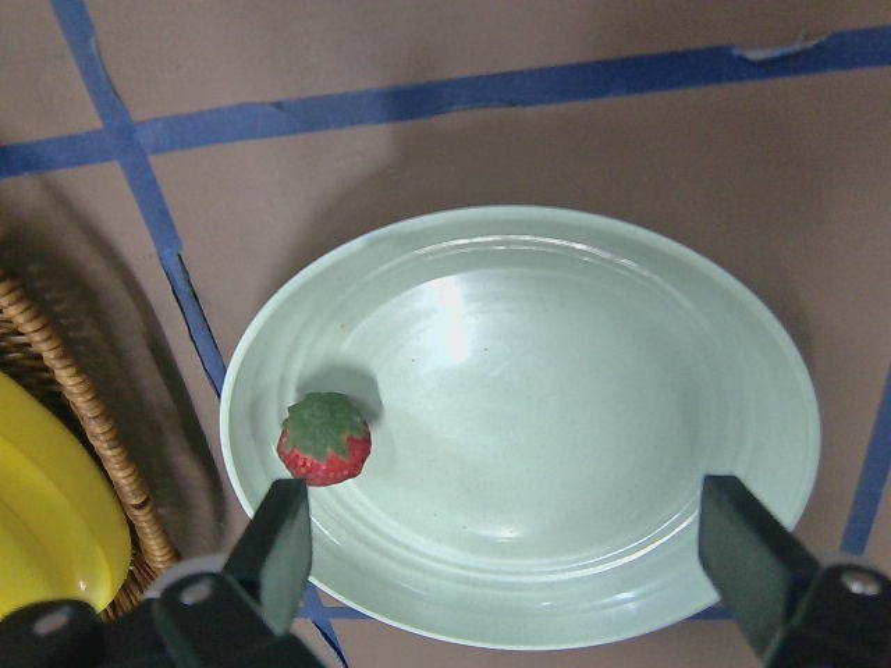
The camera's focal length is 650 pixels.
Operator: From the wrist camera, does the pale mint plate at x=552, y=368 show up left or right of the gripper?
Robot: right
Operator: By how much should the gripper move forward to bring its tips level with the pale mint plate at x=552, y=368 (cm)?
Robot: 6.1
